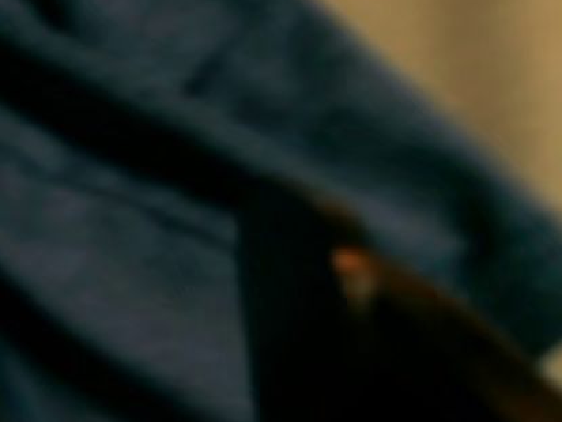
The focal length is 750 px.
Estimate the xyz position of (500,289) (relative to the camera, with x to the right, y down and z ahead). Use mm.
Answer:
(49, 19, 195)

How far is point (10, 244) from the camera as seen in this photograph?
161 mm

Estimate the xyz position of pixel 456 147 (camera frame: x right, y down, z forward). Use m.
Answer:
(0.039, -0.015, 0.197)

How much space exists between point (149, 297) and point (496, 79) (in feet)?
0.339

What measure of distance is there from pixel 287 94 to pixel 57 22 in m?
0.058

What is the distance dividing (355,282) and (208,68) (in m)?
0.109

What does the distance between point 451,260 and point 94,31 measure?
3.96 inches

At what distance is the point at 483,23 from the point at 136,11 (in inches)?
3.45

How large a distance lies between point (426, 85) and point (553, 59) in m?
0.034

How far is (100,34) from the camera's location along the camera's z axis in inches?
6.96

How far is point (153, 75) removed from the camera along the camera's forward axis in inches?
7.03

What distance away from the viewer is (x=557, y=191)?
0.207 meters

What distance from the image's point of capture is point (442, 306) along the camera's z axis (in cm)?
8.5

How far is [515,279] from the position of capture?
196 millimetres

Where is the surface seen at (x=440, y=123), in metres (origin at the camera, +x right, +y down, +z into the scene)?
(0.036, -0.021, 0.197)

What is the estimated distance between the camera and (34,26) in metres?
0.170

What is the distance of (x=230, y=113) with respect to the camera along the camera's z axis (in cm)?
18.2

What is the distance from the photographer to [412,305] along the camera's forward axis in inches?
3.30
